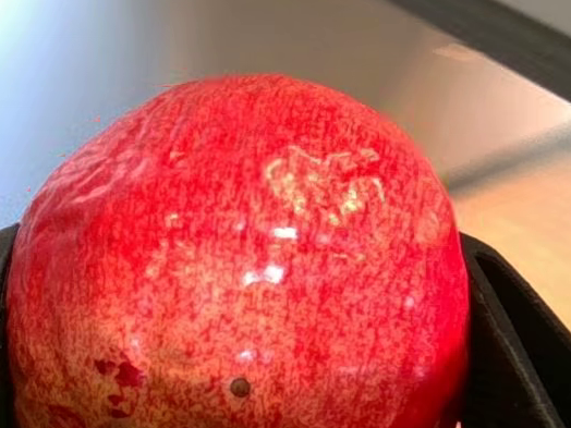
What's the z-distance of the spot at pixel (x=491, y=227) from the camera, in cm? 160.6 centimetres
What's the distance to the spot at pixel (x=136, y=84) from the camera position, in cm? 81.3 centimetres
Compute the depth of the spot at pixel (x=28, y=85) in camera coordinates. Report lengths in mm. 716 millimetres
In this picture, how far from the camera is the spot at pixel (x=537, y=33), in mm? 385 millimetres
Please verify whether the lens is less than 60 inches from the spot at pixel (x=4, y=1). yes
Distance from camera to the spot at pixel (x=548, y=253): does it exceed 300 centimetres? no
